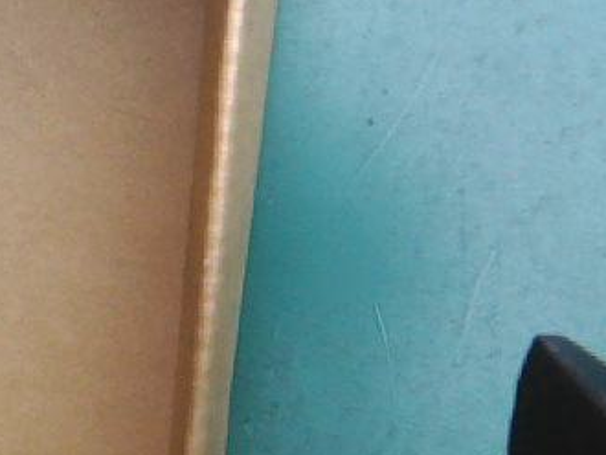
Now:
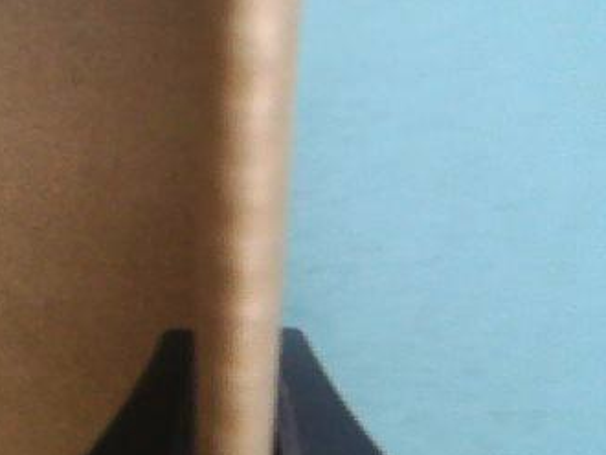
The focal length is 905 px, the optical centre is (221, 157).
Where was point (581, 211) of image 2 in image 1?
out of view
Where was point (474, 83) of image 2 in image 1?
out of view
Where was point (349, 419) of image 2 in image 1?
on the gripper
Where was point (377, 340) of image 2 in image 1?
out of view
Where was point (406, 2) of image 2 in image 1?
out of view
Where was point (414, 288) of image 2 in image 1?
out of view
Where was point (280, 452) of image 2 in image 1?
on the gripper
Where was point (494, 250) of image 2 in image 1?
out of view
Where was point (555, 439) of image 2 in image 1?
out of view
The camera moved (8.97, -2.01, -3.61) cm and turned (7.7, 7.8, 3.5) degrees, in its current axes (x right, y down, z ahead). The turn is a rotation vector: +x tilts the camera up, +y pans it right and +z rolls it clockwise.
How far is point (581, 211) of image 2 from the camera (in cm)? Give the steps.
Same point in image 1: out of view, so can't triangulate
Depth: about 30.4 cm
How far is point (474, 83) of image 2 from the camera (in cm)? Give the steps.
Same point in image 1: out of view, so can't triangulate
Depth: about 30.5 cm
